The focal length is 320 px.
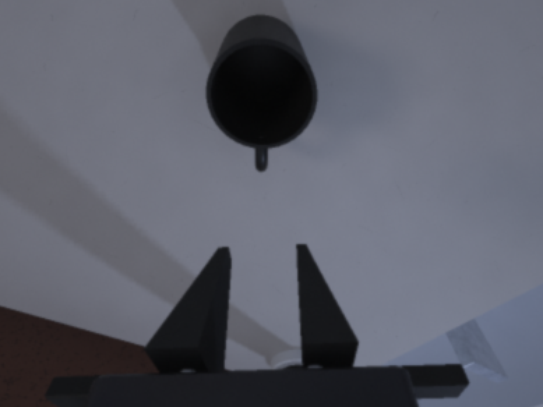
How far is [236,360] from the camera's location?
57.9 centimetres

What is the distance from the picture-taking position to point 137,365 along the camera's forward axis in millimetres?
550

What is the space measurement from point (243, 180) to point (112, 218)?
0.156 metres

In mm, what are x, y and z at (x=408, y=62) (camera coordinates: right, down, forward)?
(114, -118, 260)

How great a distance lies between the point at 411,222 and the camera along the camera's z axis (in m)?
0.375

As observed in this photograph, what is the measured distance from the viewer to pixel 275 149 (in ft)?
1.016

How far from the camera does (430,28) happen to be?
245mm

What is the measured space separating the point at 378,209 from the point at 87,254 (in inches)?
14.00

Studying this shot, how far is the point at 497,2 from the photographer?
234 millimetres

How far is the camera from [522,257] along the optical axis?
0.421 metres

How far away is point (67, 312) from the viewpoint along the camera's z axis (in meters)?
0.470

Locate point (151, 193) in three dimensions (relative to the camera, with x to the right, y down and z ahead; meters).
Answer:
(-0.127, -0.010, 0.339)

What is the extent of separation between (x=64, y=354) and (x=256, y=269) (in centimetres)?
34.1

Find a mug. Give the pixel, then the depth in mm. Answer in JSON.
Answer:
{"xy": [261, 85], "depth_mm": 267}
